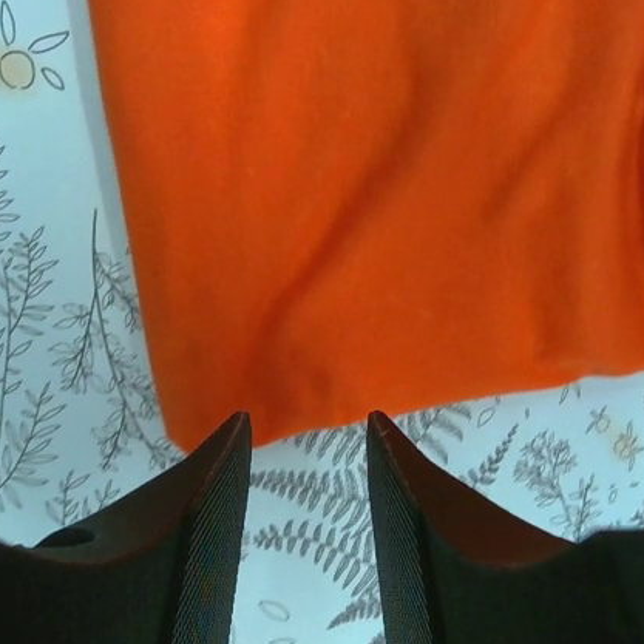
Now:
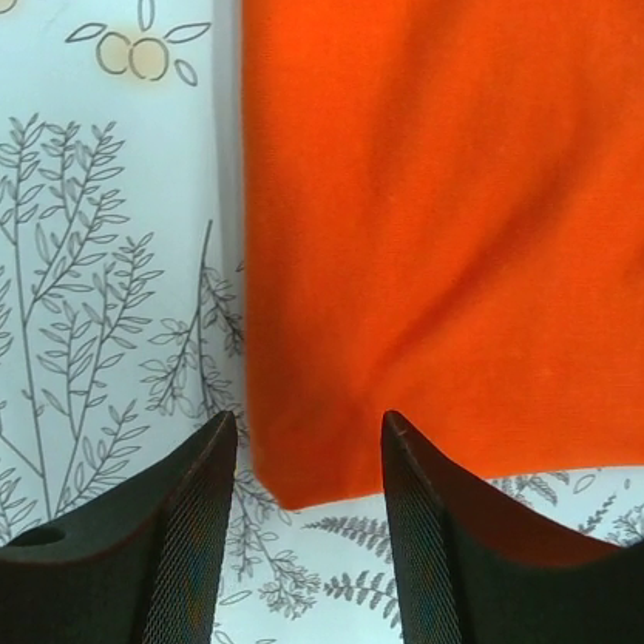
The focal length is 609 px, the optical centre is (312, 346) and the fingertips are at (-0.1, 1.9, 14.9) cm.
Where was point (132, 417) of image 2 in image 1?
[48, 399]
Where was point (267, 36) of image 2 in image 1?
[116, 35]
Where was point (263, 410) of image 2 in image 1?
[166, 377]
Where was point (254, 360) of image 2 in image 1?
[151, 333]
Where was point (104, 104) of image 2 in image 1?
out of view
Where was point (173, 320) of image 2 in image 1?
[74, 304]
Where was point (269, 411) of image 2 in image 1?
[172, 378]
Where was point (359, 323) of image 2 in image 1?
[240, 286]
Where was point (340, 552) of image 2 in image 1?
[263, 504]
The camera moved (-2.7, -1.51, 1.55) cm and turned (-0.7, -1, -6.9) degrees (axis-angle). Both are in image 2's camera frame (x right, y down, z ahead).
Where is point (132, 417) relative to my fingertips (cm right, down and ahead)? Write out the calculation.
In image 1: (48, 399)
Lens distortion: small
Without the rotation = (48, 399) rotated by (0.7, 1, 6.9) degrees = (57, 360)
Disparity in x = 57 - 132 = -75 px
Pixels from centre = 57 - 312 = -255 px
Depth = (focal length * move right - pixels from centre * move ahead) / disparity = (609 * (-2.7) - (-255) * 1.55) / (-75) = (-1644.3 - (-395.25)) / (-75) = -1249.05 / (-75) = 16.7 cm
Right of the camera = (x - centre x) * depth / focal length = (132 - 312) * 16.7 / 609 = -4.9 cm
Down from the camera = (y - centre y) * depth / focal length = (417 - 346) * 16.7 / 609 = 1.9 cm
Offset = (right, down, depth) - fingertips = (-4.9, 1.9, 16.7) - (-0.1, 1.9, 14.9) = (-4.8, 0.0, 1.8) cm
Between the fingers? maybe
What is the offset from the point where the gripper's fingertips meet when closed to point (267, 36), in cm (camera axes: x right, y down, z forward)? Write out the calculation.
In image 1: (116, 35)
Lens distortion: small
Without the rotation = (116, 35) rotated by (0.7, 1, 6.9) degrees = (166, 6)
Disparity in x = 166 - 267 = -101 px
Pixels from centre = 166 - 312 = -146 px
Depth = (focal length * move right - pixels from centre * move ahead) / disparity = (609 * (-2.7) - (-146) * 1.55) / (-101) = (-1644.3 - (-226.3)) / (-101) = -1418 / (-101) = 14.0 cm
Right of the camera = (x - centre x) * depth / focal length = (267 - 312) * 14.0 / 609 = -1.0 cm
Down from the camera = (y - centre y) * depth / focal length = (36 - 346) * 14.0 / 609 = -7.1 cm
Offset = (right, down, depth) - fingertips = (-1.0, -7.1, 14.0) - (-0.1, 1.9, 14.9) = (-0.9, -9.0, -0.9) cm
Between the fingers? no
